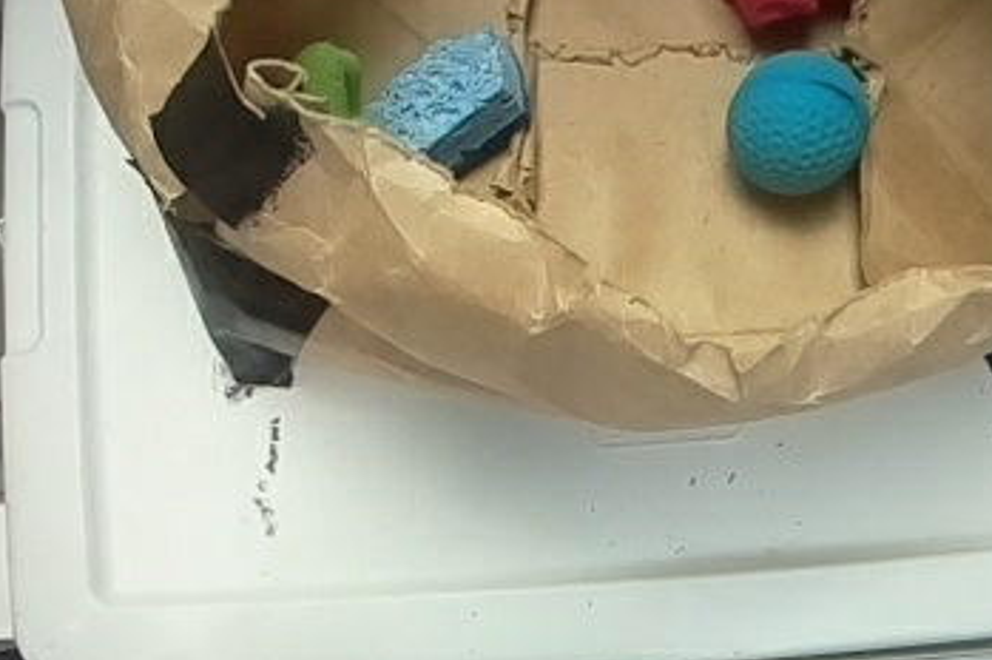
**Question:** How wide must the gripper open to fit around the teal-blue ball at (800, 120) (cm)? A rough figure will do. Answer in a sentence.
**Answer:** The teal-blue ball at (800, 120) has a width of 4 cm.

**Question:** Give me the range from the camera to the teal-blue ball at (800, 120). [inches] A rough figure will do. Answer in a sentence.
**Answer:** From the viewpoint of this photo, the teal-blue ball at (800, 120) is 10 in away.

